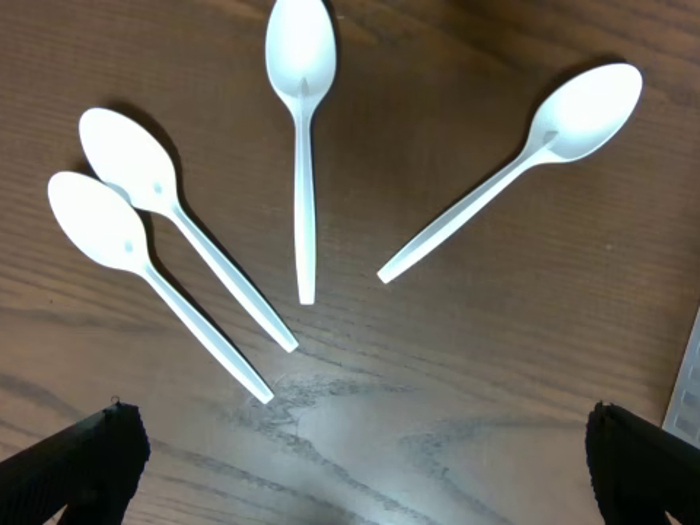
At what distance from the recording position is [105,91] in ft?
0.877

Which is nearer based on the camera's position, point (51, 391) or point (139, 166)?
point (139, 166)

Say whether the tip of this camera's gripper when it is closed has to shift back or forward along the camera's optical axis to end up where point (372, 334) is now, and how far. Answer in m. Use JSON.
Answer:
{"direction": "forward", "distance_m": 0.171}

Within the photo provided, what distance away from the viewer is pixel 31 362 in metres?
0.279

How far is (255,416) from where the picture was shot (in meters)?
0.273

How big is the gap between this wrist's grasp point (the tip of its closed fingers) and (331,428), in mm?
186

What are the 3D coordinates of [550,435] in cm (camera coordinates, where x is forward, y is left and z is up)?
(26.3, -11.3, -9.8)

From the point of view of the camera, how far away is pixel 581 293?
0.844 feet

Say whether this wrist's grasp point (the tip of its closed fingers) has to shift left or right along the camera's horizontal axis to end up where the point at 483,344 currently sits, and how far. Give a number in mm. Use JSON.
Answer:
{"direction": "right", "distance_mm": 73}

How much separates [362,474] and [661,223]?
8.55 inches

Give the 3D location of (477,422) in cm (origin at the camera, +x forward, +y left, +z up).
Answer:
(26.5, -7.2, -9.0)

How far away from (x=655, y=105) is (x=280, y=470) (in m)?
0.290

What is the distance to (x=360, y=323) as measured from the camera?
0.872ft

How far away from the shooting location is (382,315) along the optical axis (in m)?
0.265

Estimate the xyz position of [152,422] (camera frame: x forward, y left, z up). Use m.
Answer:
(0.277, 0.115, -0.093)

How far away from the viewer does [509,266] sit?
0.259m

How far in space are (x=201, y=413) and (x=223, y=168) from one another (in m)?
0.141

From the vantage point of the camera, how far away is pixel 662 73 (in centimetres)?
24.8

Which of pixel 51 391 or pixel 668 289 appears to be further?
pixel 51 391

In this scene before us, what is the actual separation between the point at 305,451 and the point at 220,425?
0.051 meters

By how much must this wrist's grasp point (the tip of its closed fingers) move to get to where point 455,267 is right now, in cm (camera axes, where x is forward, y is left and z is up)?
(16.6, -5.7, 3.1)

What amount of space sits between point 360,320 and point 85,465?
194 mm

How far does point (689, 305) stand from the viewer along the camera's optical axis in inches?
10.01

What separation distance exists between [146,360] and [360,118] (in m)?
0.184
